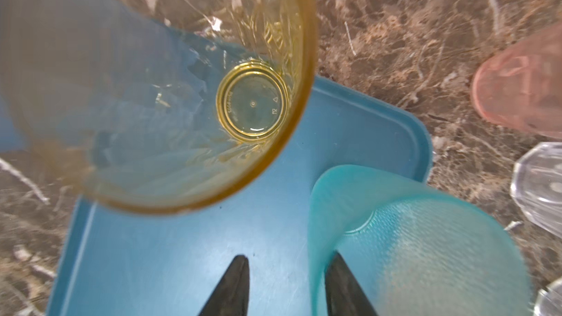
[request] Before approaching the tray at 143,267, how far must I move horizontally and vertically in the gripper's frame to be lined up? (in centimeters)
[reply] left 12.9 cm / down 10.9 cm
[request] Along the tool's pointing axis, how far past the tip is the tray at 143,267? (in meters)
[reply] ~0.077 m
